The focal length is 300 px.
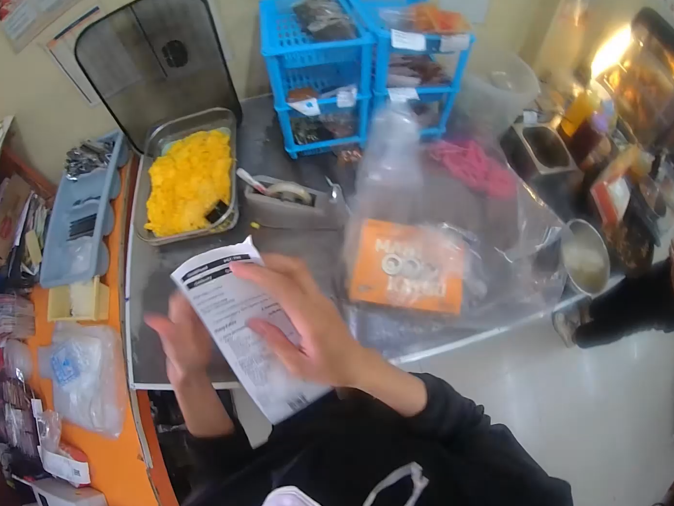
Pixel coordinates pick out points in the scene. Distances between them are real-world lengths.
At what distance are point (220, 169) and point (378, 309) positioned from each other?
1.582 ft

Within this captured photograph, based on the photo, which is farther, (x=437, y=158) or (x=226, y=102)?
(x=226, y=102)

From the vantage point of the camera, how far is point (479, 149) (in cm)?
68.2

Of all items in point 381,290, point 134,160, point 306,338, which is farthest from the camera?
point 134,160

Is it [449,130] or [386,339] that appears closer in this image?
[386,339]

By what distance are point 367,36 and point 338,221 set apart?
0.38 m

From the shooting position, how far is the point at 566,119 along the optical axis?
0.73m

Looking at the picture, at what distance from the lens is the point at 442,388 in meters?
0.33

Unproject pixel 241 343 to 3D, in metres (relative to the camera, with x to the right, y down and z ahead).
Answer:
(-0.090, 0.087, 0.267)

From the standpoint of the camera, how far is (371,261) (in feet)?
1.94

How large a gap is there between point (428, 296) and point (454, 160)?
372 millimetres

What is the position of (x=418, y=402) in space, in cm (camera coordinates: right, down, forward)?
(9.3, 16.9, 30.0)

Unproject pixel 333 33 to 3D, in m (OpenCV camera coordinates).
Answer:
(-0.002, -0.429, 0.471)

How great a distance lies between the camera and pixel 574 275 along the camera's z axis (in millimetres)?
589

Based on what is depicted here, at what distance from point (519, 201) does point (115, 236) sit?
0.94 metres

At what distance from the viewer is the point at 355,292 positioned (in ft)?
1.88

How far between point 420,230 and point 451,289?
138mm

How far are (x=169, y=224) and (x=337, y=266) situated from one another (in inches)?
15.76

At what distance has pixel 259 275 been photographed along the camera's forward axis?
0.773 ft

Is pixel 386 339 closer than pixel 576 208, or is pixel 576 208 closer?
pixel 386 339

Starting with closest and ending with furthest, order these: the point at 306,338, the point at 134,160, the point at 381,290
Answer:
the point at 306,338 < the point at 381,290 < the point at 134,160

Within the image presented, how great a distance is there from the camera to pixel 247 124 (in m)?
0.76

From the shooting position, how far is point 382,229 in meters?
0.61
